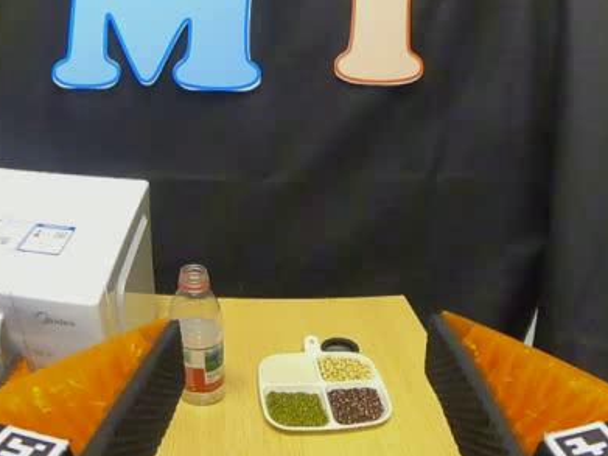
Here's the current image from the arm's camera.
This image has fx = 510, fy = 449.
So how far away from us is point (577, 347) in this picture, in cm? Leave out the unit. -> 77.8
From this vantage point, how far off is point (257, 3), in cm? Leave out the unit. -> 70.1
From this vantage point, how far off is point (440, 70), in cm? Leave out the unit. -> 80.2
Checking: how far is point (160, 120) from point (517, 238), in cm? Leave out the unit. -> 71.6
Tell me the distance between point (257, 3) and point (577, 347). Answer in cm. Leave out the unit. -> 86.5
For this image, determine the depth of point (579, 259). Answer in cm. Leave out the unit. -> 76.6
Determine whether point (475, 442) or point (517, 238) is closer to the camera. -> point (475, 442)
